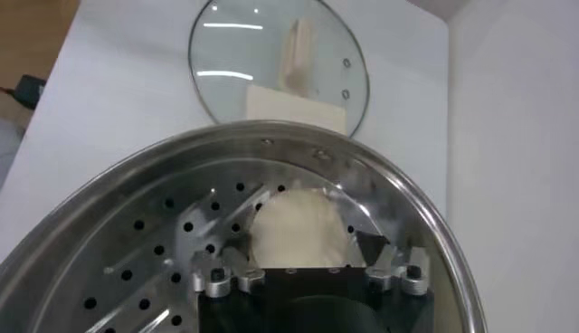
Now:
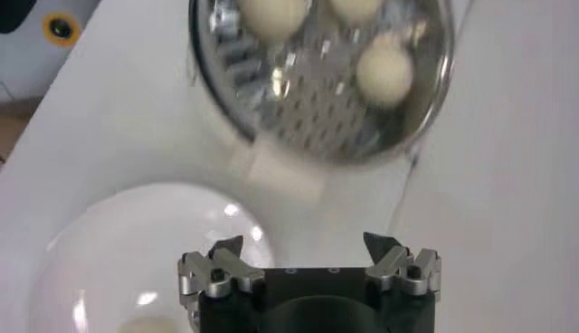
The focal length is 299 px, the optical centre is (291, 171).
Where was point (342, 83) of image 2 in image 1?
out of view
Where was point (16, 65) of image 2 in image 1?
out of view
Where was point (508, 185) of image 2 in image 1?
out of view
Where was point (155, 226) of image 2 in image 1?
out of view
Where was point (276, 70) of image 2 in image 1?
out of view
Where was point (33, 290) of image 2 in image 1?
out of view
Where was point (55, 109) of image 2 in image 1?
out of view
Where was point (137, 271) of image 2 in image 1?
out of view
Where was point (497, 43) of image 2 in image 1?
[504, 152]
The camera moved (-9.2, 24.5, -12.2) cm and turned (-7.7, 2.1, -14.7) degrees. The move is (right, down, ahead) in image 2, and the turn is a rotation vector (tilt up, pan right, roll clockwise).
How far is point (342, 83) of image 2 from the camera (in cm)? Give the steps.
In image 1: out of view, so can't triangulate
Depth ≈ 37.2 cm
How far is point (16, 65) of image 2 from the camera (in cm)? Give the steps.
In image 1: out of view, so can't triangulate
Depth ≈ 76.1 cm
